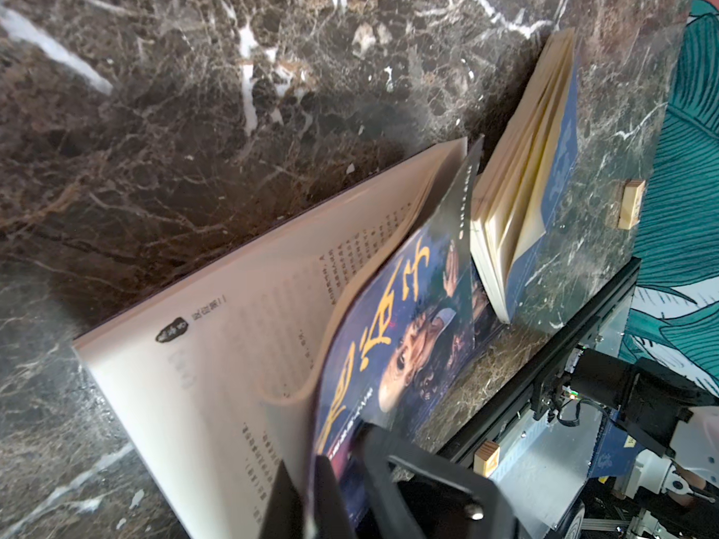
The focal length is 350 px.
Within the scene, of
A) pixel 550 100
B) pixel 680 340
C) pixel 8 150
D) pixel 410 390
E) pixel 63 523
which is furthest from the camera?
pixel 680 340

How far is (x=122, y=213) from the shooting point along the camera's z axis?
0.121 m

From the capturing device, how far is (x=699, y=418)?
1.446 ft

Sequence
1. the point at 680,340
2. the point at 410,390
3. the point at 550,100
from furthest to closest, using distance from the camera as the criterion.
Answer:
the point at 680,340 → the point at 550,100 → the point at 410,390

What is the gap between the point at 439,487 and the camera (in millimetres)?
182

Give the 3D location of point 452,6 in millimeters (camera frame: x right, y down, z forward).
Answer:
(53, -147, 224)

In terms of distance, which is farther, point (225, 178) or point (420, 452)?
point (420, 452)

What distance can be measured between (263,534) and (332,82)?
0.174 meters

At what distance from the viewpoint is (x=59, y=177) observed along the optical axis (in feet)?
0.344

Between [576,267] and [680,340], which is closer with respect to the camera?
[576,267]

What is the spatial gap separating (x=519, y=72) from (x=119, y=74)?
284mm

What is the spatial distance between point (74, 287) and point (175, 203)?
47 millimetres

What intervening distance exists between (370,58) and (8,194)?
16.9 centimetres

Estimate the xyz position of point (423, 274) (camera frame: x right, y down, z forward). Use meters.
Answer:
(0.030, 0.002, 0.187)

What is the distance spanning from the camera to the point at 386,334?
0.557ft

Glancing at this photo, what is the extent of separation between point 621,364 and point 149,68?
61.0 centimetres

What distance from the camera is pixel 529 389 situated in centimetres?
50.0

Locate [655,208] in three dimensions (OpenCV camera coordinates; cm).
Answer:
(50.7, -9.9, 70.9)

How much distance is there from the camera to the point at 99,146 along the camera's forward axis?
11.2cm

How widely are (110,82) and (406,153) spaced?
162 millimetres

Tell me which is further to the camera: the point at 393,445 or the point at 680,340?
the point at 680,340

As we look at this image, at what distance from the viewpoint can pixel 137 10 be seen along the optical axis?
111 mm

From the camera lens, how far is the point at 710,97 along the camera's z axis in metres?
0.623
